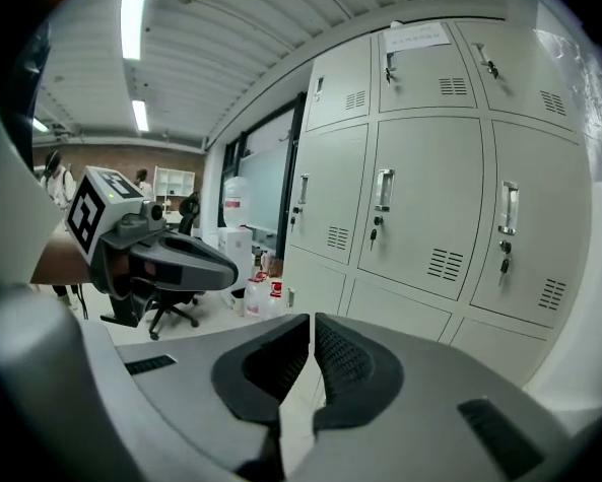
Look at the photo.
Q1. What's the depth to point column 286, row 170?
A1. I'd estimate 1.736m.

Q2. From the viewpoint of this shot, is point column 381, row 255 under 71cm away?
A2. Yes.

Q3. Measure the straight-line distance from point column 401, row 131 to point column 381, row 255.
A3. Roughly 0.335m in a straight line.

